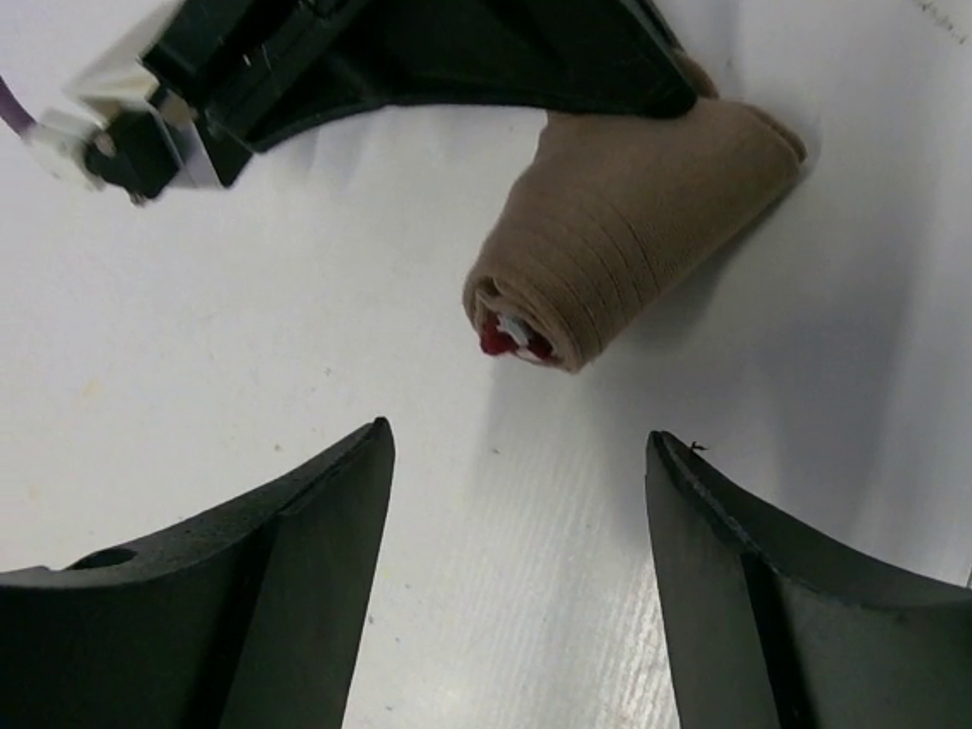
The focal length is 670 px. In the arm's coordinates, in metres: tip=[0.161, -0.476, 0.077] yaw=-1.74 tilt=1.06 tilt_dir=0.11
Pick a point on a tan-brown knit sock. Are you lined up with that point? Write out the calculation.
Tan-brown knit sock: at (625, 201)
Spot straight below the gripper: (616, 443)
Gap right in the image: about 0.022 m
Gap up in the image: about 0.055 m
Image right, in the arm's axes = (cos(yaw), sin(yaw)) = (cos(-1.74), sin(-1.74)) = (-0.168, -0.986)
Image up, in the arm's axes = (-sin(yaw), cos(yaw)) = (0.986, -0.168)
Move = gap right * image right + gap up * image up = 0.022 * (-0.168, -0.986) + 0.055 * (0.986, -0.168) = (0.051, -0.031) m
Goal = tip + move = (0.161, -0.476) + (0.051, -0.031) = (0.212, -0.507) m
Distance to move = sqrt(0.051^2 + (-0.031)^2) = 0.060 m
Lined up (within 0.02 m)? 0.060 >= 0.02, so no
